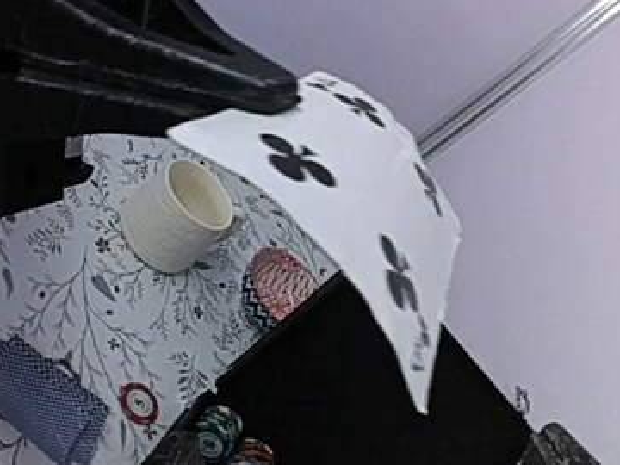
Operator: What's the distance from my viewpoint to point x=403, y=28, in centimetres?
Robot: From the viewpoint of this photo, point x=403, y=28 is 78 centimetres away.
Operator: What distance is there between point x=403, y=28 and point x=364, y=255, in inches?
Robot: Straight-line distance, point x=403, y=28 to point x=364, y=255: 30 inches.
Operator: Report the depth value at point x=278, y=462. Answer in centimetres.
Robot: From the lens, point x=278, y=462 is about 54 centimetres away.
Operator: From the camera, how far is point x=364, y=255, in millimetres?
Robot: Point x=364, y=255 is at a depth of 90 millimetres.
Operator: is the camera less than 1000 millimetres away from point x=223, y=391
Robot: Yep.
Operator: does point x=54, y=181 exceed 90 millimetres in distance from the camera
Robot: Yep.
